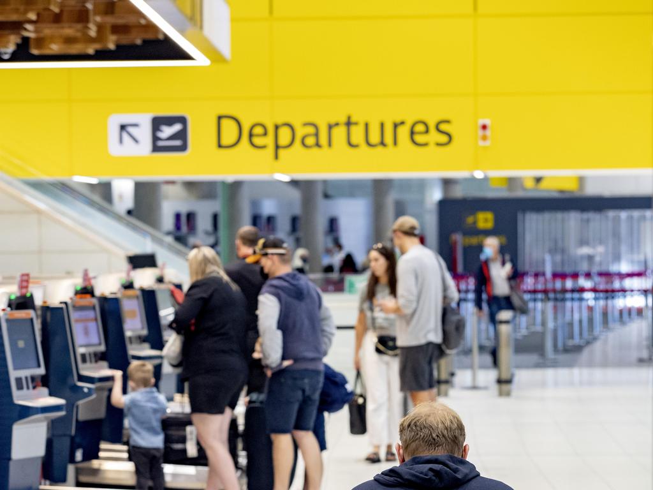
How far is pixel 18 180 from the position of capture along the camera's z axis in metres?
15.8

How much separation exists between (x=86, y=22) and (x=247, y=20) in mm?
2853

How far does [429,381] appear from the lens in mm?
9945

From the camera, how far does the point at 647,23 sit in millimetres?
11161

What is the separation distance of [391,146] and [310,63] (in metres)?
0.75

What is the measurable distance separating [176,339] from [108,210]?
38.9 ft

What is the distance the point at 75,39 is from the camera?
31.1ft

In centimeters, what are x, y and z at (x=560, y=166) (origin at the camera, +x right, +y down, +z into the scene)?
(150, -51, 1124)

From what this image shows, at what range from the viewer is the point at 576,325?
2609 centimetres

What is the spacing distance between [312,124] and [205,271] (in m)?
2.85

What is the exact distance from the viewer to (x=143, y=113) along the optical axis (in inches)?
451

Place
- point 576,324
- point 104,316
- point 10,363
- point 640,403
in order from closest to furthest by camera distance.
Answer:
point 10,363
point 104,316
point 640,403
point 576,324

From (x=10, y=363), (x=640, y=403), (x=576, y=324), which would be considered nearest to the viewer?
(x=10, y=363)

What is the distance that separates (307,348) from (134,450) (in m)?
1.45

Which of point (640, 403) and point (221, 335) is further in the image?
point (640, 403)

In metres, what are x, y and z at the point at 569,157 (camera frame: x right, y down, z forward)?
(1.56, -0.56, 11.23)

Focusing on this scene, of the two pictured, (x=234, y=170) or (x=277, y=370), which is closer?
(x=277, y=370)

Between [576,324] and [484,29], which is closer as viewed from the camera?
[484,29]

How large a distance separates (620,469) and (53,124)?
170 inches

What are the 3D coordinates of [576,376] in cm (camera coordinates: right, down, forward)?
(256, 135, 1797)

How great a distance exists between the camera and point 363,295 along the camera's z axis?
10.8 meters

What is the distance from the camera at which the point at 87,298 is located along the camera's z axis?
10.2 m

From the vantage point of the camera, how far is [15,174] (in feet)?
43.7
